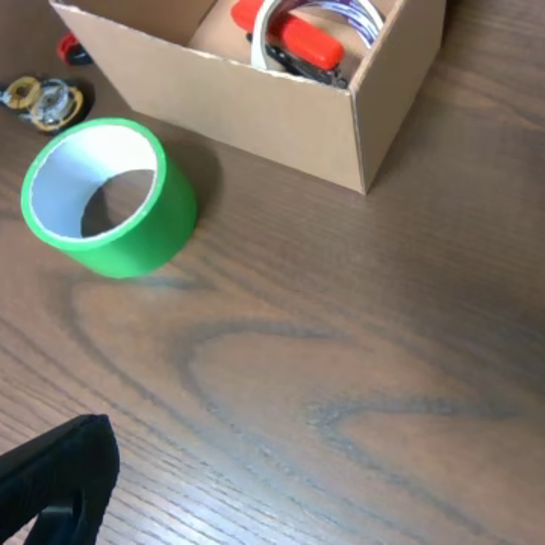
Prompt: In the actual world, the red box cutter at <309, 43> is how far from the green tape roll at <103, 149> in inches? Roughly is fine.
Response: 6 inches

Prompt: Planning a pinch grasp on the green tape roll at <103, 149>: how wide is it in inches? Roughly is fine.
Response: 3 inches

